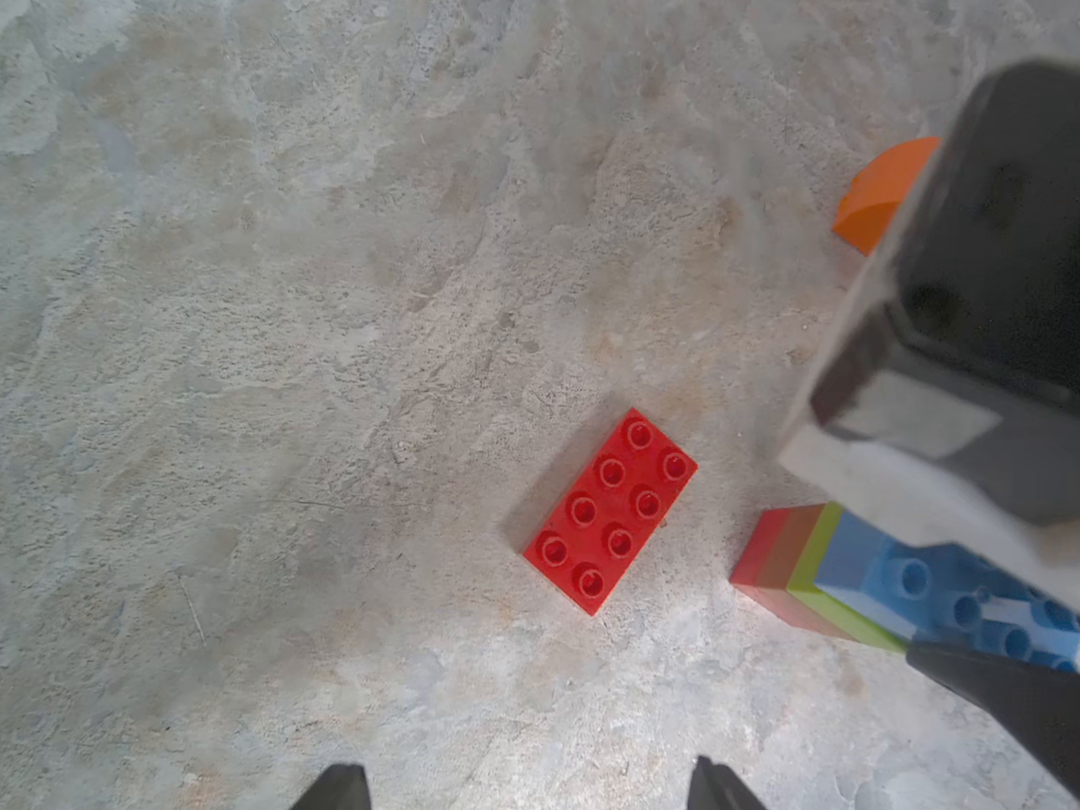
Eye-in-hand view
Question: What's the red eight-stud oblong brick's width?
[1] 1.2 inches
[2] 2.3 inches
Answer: [1] 1.2 inches

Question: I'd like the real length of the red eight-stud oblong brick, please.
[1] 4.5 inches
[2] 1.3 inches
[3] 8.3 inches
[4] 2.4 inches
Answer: [4] 2.4 inches

